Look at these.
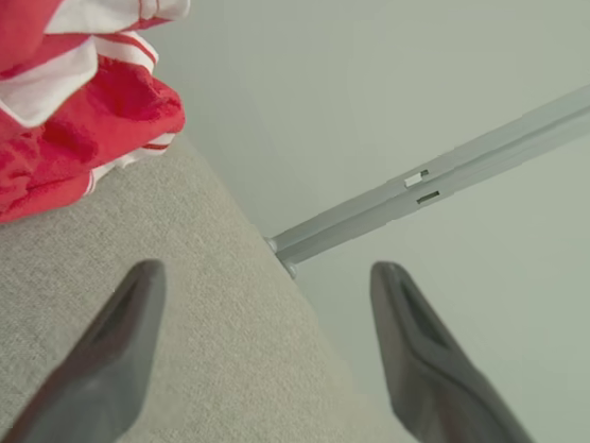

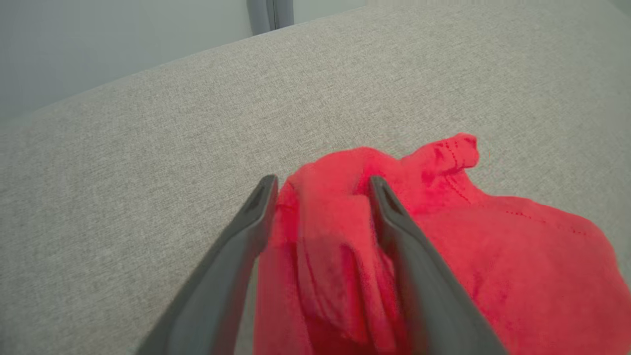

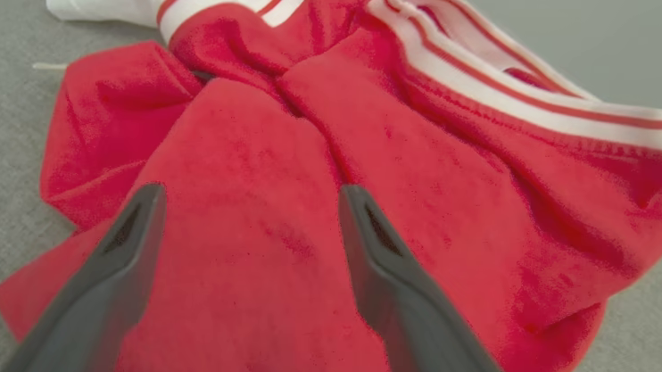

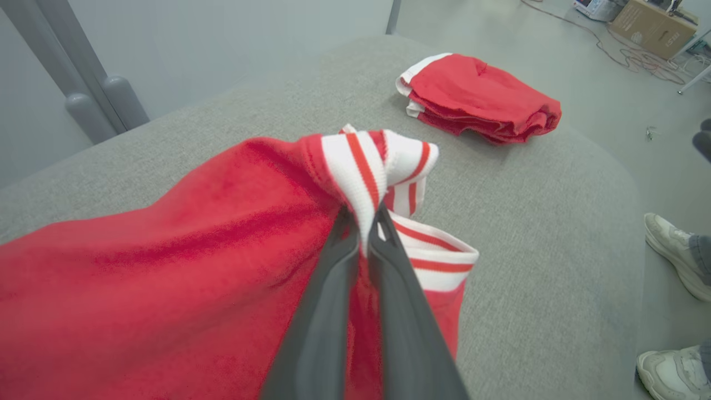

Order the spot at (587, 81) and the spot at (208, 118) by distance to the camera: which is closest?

The spot at (208, 118) is closer to the camera.

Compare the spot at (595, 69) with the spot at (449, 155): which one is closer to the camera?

The spot at (449, 155) is in front.

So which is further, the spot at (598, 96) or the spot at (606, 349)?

The spot at (598, 96) is the more distant one.

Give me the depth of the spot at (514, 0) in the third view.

Somewhere near 0.572 metres.

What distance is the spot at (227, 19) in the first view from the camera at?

The depth is 0.625 metres.

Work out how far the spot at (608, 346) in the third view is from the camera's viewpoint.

About 0.221 metres from the camera.

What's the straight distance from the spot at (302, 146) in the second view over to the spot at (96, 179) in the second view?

I'd say 0.132 metres.

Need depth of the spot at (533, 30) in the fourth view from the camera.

Depth: 1.669 metres.

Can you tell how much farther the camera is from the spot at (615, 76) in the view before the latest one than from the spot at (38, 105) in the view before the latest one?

Something like 0.456 metres.

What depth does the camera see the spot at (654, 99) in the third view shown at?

That's 0.631 metres.

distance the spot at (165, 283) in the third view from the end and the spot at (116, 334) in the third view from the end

Best guess: 0.033 metres.

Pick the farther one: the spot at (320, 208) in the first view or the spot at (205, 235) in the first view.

The spot at (320, 208) in the first view is farther.

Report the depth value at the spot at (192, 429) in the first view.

0.233 metres, roughly.

